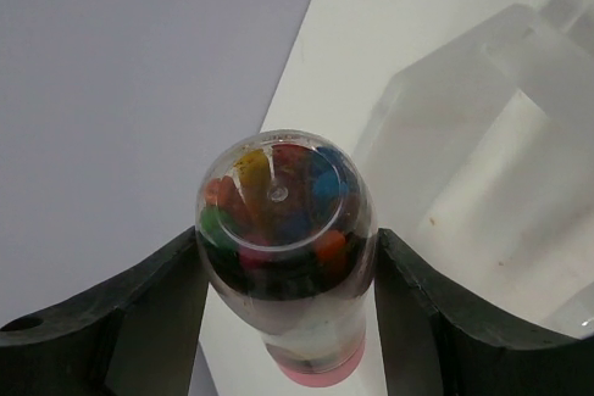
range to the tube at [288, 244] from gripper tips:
4 cm
